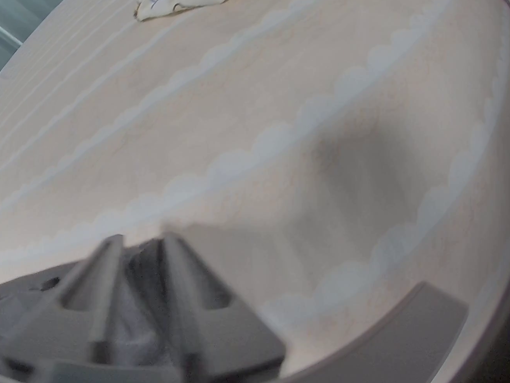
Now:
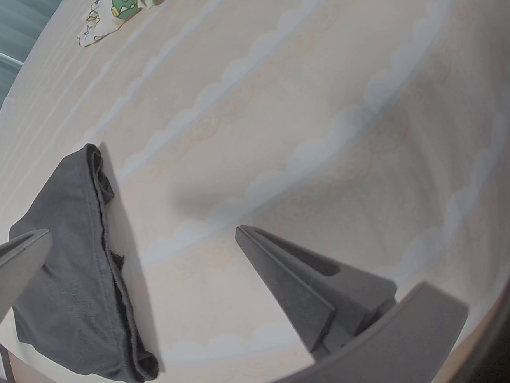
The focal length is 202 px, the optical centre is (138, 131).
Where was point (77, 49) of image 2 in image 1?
[122, 23]
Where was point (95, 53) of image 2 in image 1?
[171, 30]
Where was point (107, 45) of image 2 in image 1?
[204, 21]
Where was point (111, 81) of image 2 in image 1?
[240, 84]
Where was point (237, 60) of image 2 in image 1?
out of view
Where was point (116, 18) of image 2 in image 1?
out of view
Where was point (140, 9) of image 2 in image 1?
out of view
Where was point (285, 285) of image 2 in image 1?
on the gripper
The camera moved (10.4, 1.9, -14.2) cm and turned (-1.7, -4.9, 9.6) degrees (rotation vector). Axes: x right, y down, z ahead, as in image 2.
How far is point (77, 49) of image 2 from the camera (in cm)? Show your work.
Match in image 1: (122, 23)
Lens distortion: too large to triangulate
Depth ≈ 40.4 cm
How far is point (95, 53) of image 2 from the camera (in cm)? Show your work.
Match in image 1: (171, 30)
Lens distortion: too large to triangulate
Depth ≈ 32.4 cm
